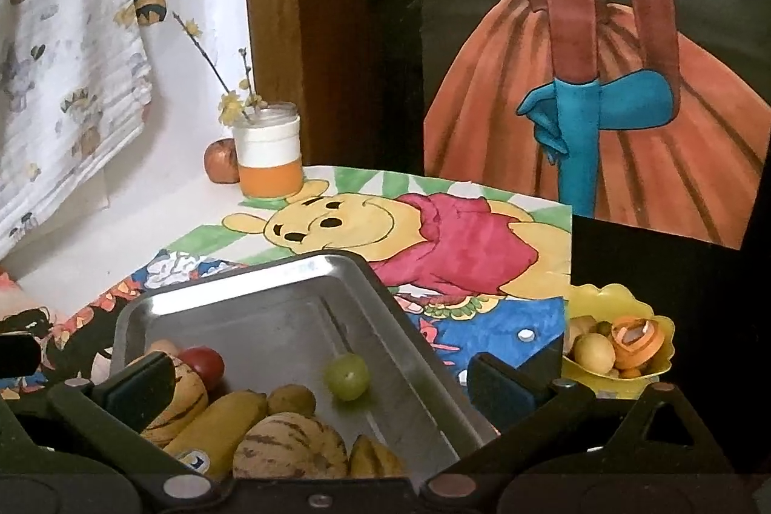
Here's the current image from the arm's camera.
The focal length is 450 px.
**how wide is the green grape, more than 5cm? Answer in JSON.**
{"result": false}

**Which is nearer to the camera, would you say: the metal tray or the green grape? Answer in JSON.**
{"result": "green grape"}

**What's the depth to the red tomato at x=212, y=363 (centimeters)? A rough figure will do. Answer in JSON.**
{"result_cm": 27}

